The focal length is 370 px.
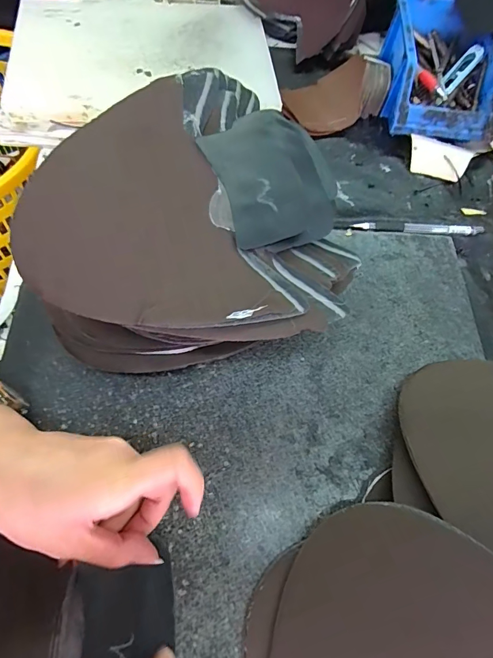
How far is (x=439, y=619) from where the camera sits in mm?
213

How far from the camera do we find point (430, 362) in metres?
0.320

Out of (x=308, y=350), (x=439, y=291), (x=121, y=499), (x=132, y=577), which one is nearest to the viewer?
(x=121, y=499)

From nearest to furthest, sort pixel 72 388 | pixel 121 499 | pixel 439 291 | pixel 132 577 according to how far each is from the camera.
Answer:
1. pixel 121 499
2. pixel 132 577
3. pixel 72 388
4. pixel 439 291

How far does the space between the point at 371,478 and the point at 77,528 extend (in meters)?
0.201

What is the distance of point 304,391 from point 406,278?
153 mm

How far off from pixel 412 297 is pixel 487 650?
9.84 inches

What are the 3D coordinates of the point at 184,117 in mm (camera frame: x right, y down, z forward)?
(-45, -153, 268)

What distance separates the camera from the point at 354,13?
463 millimetres

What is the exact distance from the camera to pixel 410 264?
1.178ft

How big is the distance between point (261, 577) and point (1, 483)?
172mm

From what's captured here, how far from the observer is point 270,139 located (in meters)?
0.268

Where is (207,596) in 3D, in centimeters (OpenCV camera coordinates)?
(-2.5, 17.5, 24.3)

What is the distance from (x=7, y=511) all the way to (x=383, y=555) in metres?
0.225

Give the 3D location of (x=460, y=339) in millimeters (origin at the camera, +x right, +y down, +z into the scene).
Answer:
(191, 9, 330)

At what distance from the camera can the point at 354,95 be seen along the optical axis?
16.82 inches

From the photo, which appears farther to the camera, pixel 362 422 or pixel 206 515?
pixel 362 422

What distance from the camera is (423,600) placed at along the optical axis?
218 millimetres

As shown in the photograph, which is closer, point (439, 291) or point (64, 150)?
point (64, 150)

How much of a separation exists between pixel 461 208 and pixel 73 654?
1.672 ft

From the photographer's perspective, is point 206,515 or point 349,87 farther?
point 349,87

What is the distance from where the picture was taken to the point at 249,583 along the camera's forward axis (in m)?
0.247

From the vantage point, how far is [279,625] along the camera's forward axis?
233mm
